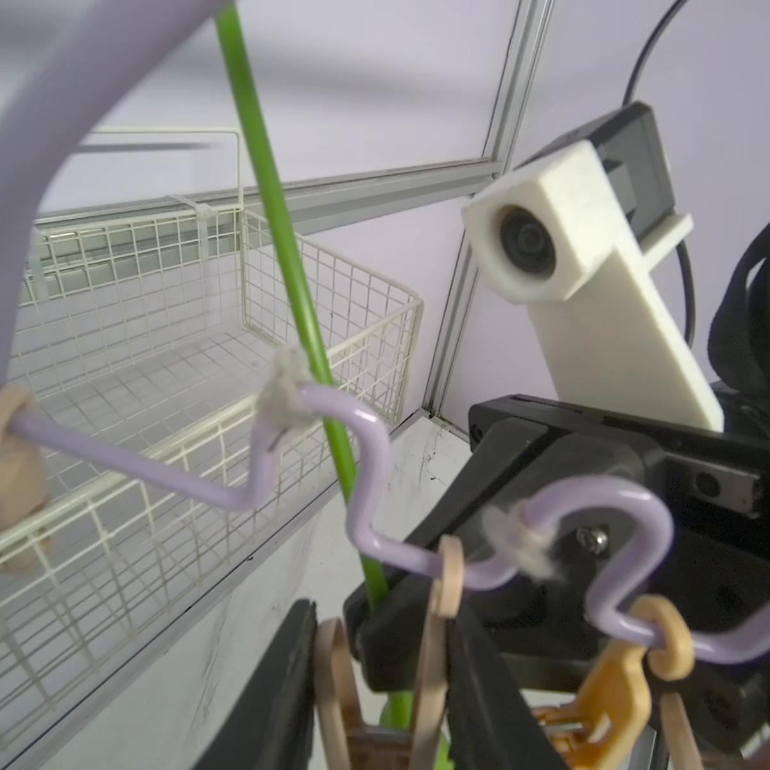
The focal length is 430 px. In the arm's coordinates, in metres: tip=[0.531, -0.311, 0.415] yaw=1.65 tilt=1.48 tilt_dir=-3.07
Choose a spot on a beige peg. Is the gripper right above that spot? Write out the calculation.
Beige peg: pixel (431, 665)
Going straight down, the gripper lands at: (382, 635)
Gap right in the picture ≈ 0.007 m
Gap up in the picture ≈ -0.013 m
Picture right, in the arm's axes = (cos(yaw), sin(yaw)) = (cos(1.65), sin(1.65)) = (-0.079, 0.997)
Picture up, in the arm's axes = (-sin(yaw), cos(yaw)) = (-0.997, -0.079)
Move = gap right * picture right + gap up * picture up = 0.007 * (-0.079, 0.997) + (-0.013) * (-0.997, -0.079) = (0.012, 0.008) m
Target = tip + move = (0.531, -0.311) + (0.012, 0.008) = (0.543, -0.303) m
Distance to move = sqrt(0.012^2 + 0.008^2) = 0.014 m
Lined up (within 0.02 m)? 0.014 < 0.02, so yes
